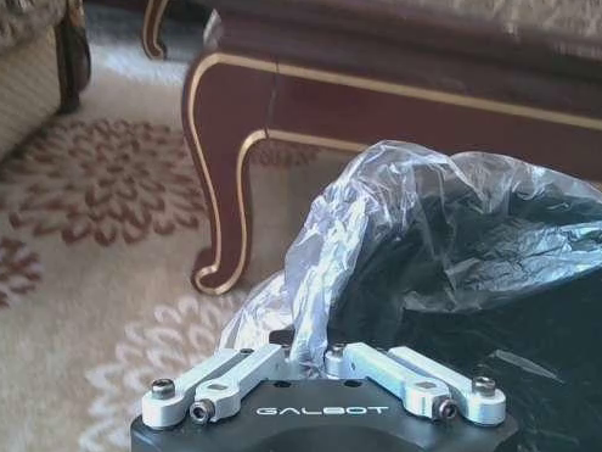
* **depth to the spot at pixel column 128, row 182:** 108cm.
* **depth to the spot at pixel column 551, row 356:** 27cm.
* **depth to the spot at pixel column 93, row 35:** 196cm.
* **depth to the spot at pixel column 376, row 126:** 67cm.
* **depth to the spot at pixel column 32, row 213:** 92cm.
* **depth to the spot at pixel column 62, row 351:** 68cm.
